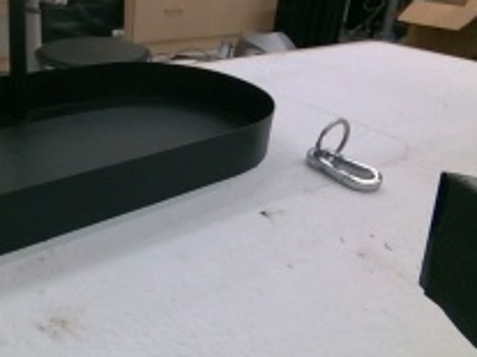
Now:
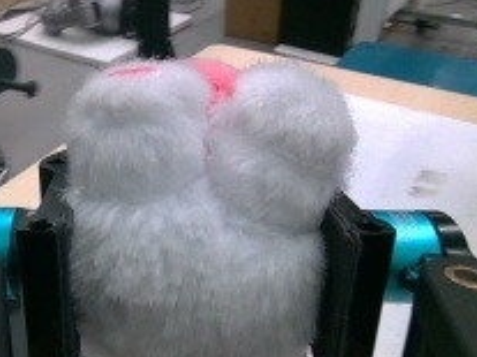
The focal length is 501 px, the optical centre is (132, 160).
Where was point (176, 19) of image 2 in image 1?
hidden
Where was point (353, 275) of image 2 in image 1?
on the gripper
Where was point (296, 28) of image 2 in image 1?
hidden
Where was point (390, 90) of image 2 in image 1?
out of view
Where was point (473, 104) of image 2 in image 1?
out of view
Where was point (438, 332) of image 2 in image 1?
on the gripper
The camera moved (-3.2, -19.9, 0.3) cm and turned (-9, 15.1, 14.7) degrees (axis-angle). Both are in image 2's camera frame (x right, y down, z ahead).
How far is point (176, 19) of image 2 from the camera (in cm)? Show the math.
In image 1: hidden, so can't triangulate
Estimated depth ≈ 267.7 cm
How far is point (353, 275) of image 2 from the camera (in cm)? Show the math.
In image 1: it moves with the camera, so can't triangulate
Estimated depth ≈ 7.5 cm
